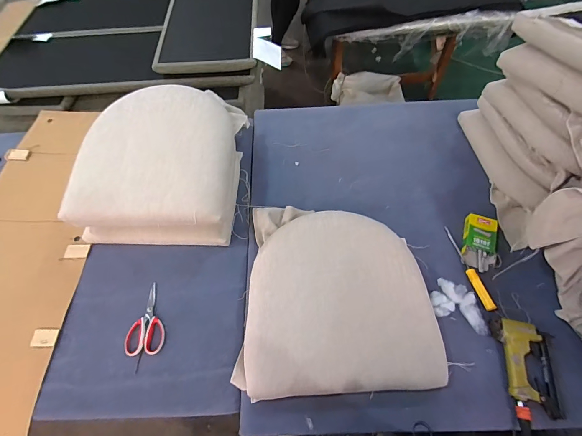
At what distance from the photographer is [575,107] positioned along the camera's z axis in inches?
28.40

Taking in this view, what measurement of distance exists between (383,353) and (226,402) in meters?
0.39

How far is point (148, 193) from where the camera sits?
813 mm

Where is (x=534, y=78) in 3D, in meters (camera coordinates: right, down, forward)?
(0.646, -0.372, 0.808)

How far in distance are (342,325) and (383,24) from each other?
4.830 ft

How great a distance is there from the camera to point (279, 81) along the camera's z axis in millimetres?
2516

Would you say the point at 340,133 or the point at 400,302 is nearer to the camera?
the point at 400,302

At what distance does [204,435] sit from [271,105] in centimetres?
231.6

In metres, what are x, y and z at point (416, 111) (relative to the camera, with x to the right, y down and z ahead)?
(0.508, -0.430, 1.230)

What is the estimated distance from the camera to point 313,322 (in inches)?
28.53

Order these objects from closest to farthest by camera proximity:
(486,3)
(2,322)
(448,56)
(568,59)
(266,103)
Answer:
(568,59)
(2,322)
(486,3)
(448,56)
(266,103)

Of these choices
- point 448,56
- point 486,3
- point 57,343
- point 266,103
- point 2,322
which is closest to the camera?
point 57,343

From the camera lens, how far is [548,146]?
820 millimetres

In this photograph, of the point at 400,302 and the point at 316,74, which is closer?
the point at 400,302

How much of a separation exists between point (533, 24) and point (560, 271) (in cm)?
61.0

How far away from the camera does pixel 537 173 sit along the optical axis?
845 millimetres

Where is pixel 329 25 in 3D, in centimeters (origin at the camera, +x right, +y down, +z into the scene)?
(18.9, -95.5, 150.5)

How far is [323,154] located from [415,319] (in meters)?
0.60

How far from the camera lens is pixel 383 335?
0.71 meters

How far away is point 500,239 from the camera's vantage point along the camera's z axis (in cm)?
88.3

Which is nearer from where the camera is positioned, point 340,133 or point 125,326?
point 125,326

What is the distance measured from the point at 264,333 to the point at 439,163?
776 mm

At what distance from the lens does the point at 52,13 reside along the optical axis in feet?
5.17
